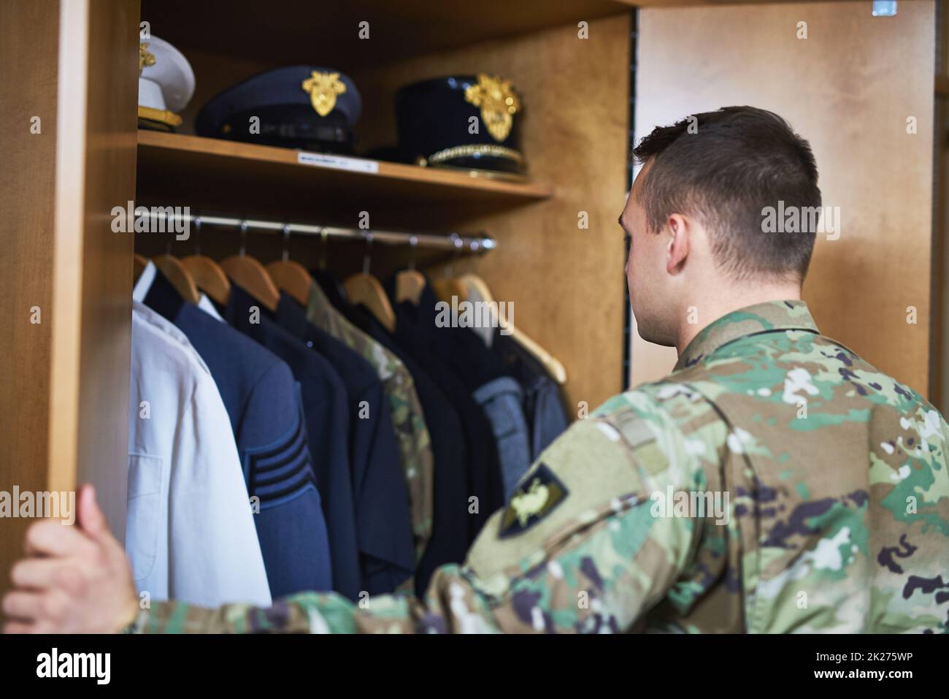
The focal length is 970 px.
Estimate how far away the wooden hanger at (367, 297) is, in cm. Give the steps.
Edges: (343, 282), (395, 321)
True size: about 13.0 cm
Size in pixels = sqrt((395 - 343)^2 + (321 - 282)^2) = 65 px
Depth = focal length * true size / size in pixels = 970 * 13.0 / 65 = 194.0 cm
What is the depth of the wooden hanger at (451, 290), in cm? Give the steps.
Edges: (434, 288), (465, 288)
True size: about 6.6 cm
Size in pixels = 465 - 434 = 31 px
Depth = focal length * true size / size in pixels = 970 * 6.6 / 31 = 206.5 cm
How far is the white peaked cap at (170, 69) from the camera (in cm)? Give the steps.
Edges: (162, 39), (162, 110)
True size: about 11.8 cm
Size in pixels = 110 - 39 = 71 px
Depth = focal length * true size / size in pixels = 970 * 11.8 / 71 = 161.2 cm
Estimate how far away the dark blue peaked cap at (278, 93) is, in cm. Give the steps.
Edges: (198, 113), (361, 99)
True size: about 29.6 cm
Size in pixels = sqrt((361 - 198)^2 + (113 - 99)^2) = 164 px
Depth = focal length * true size / size in pixels = 970 * 29.6 / 164 = 175.1 cm
